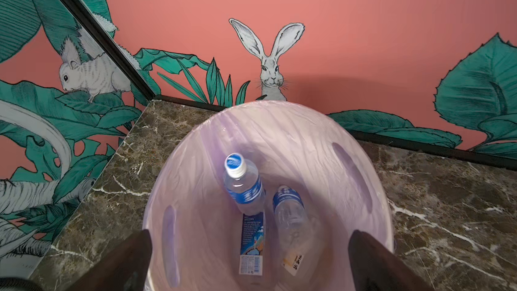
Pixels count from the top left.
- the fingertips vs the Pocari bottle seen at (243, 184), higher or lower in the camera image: lower
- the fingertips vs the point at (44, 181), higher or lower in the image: lower
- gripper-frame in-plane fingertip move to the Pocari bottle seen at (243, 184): left: 0.2 inches, down: 5.7 inches
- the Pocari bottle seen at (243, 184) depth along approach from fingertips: 7.8 inches
